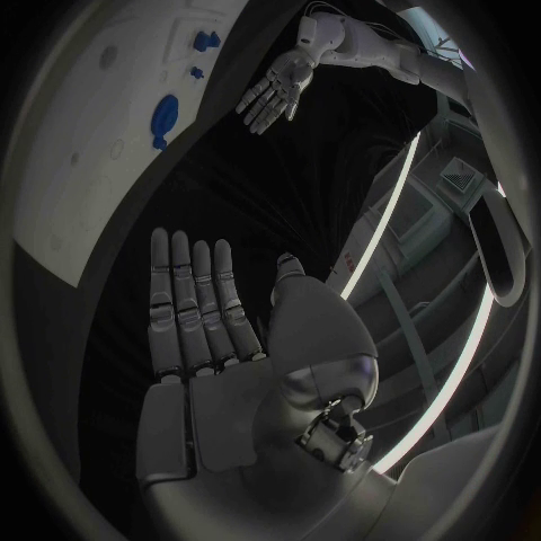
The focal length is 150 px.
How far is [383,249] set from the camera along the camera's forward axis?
189.2 cm

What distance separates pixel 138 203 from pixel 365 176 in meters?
1.457

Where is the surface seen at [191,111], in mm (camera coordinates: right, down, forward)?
(-171, -287, 247)

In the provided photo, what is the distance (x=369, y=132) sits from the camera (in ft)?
2.660

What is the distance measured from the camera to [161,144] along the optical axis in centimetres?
19.4

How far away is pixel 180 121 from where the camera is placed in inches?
9.27

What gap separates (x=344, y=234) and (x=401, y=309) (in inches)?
44.18

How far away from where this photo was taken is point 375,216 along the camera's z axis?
2.264 metres

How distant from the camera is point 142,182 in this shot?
0.721ft

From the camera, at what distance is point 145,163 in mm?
201

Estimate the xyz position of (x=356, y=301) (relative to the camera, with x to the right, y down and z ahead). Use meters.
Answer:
(1.410, 0.405, 2.107)

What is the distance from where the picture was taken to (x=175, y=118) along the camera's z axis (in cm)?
18.1

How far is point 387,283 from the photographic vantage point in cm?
164.7

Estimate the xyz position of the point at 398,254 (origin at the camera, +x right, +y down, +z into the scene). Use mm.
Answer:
(1894, -172, 1689)
